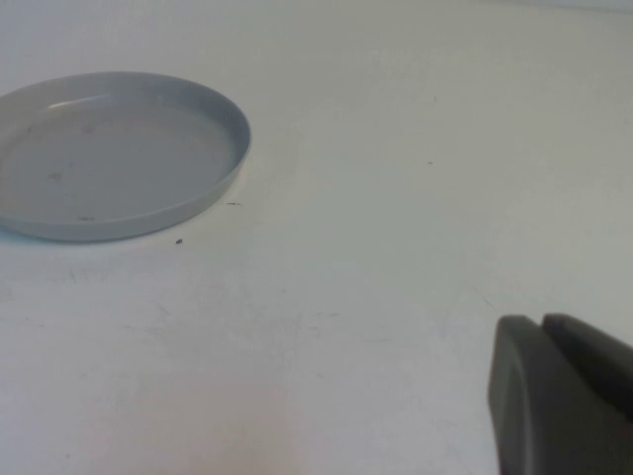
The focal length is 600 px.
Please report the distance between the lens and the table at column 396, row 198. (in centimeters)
It's roughly 38.5 centimeters from the lens.

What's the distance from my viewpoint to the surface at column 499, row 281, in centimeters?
I'd say 33.0 centimeters.

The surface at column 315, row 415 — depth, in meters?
Approximately 0.262 meters.

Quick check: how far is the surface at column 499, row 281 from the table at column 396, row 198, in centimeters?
Somewhere around 8.9 centimeters.

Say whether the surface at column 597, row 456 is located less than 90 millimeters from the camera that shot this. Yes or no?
Yes

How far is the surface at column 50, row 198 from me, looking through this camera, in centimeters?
That's 36.6 centimeters.

